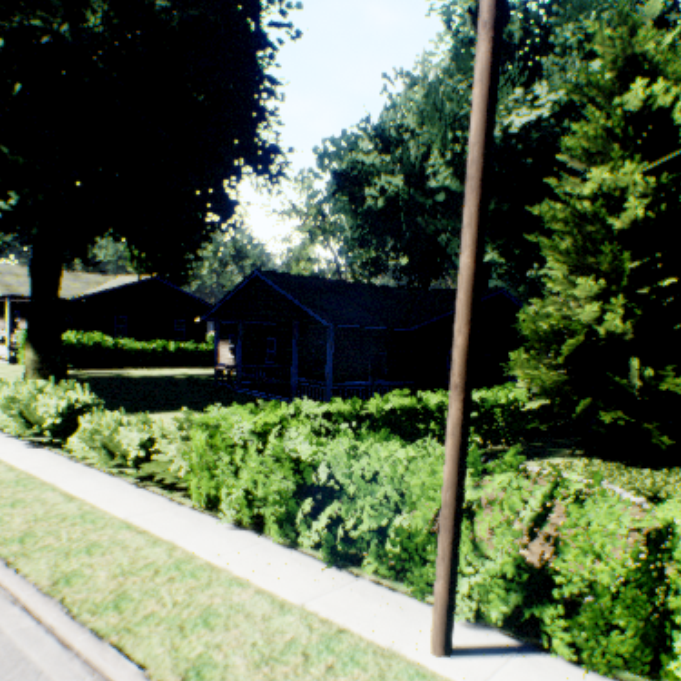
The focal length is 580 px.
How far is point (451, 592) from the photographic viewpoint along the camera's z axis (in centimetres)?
537

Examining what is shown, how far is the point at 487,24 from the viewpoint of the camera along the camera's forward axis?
211 inches

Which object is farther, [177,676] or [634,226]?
[634,226]

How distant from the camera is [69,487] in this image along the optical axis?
10.6 metres

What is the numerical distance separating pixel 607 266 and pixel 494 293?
43.7 feet

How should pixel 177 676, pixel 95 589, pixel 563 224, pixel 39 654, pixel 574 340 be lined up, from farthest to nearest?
pixel 563 224
pixel 574 340
pixel 95 589
pixel 39 654
pixel 177 676

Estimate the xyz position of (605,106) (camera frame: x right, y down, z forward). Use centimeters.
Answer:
(716, -616, 1642)

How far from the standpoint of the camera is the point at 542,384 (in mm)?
15911

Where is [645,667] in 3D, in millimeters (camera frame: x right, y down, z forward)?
(2956, 3175, 5230)

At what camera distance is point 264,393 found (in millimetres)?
27469

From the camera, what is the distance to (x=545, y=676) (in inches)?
202

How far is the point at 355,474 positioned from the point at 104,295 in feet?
131

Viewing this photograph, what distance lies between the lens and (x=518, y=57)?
3774 cm

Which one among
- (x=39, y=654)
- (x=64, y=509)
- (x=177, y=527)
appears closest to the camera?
(x=39, y=654)

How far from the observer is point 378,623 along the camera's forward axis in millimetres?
5997

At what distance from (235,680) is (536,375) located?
539 inches

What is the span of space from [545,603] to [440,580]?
1143 millimetres

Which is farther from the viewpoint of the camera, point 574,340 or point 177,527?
point 574,340

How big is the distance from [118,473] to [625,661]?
9.74m

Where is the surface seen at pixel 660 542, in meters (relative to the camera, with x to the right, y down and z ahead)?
(3.04, 1.93, 5.28)

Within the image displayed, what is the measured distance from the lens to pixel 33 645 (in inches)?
215

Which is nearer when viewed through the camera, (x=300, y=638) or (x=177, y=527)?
(x=300, y=638)

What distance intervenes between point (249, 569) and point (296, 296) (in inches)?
710
